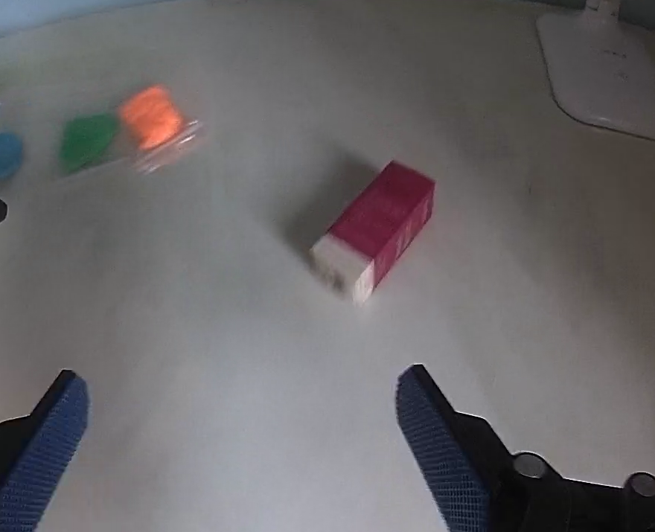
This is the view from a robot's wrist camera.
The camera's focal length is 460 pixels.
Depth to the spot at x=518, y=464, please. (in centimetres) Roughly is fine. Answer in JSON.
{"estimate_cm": 8}
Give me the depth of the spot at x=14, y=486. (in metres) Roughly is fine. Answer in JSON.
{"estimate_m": 0.06}
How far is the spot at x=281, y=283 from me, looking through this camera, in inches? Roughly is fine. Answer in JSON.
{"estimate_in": 9}
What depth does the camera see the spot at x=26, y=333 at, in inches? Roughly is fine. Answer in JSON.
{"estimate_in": 9}
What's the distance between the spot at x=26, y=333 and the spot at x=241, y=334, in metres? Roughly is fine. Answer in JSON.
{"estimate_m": 0.14}
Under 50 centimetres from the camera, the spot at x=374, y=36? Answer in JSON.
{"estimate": true}
